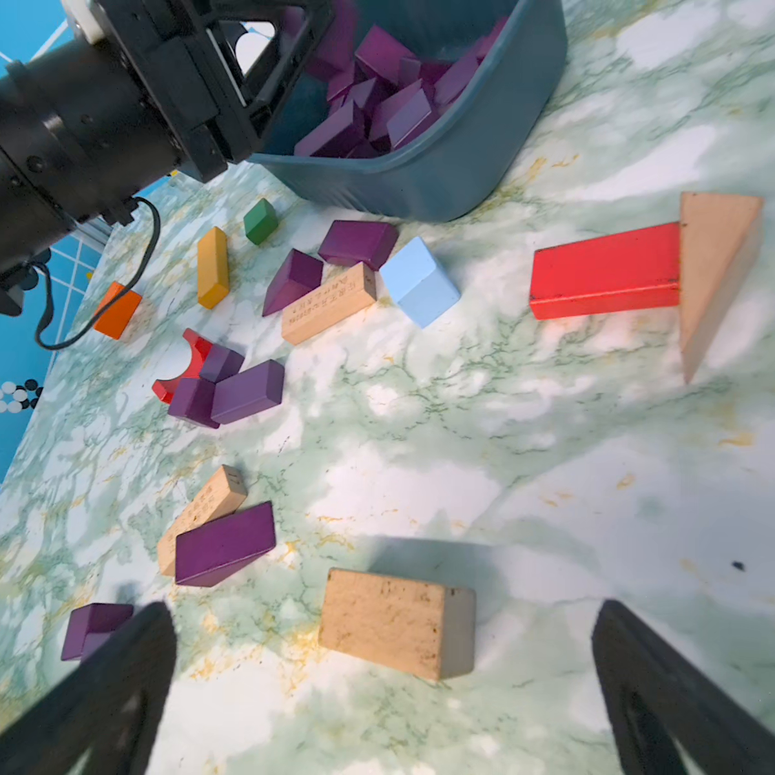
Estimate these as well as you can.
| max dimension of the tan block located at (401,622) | 6.2 cm |
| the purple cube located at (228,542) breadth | 3.3 cm |
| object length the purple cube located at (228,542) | 6.4 cm |
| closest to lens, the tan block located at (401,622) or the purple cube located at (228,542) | the tan block |
